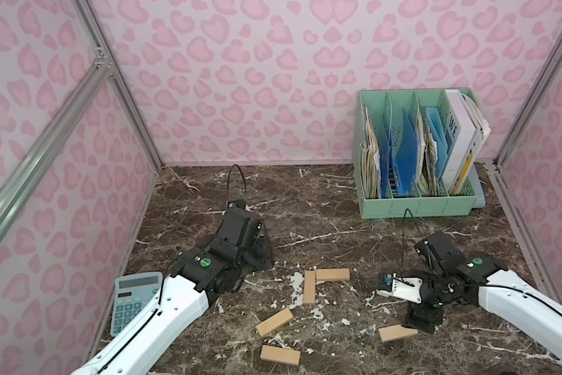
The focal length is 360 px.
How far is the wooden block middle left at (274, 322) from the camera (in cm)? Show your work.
Endpoints: (257, 331), (291, 312)
True size ≈ 9.2 cm
Size in the image = √((291 - 257)² + (331 - 312)²) = 39 px
Depth = focal length × true size / size in the image = 360 × 9.2 / 39 = 84.9 cm
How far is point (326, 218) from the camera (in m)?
1.094
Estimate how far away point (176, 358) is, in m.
0.837
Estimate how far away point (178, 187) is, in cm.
117.3
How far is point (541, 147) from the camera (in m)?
1.065
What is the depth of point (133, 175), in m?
1.133
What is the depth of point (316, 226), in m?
1.070
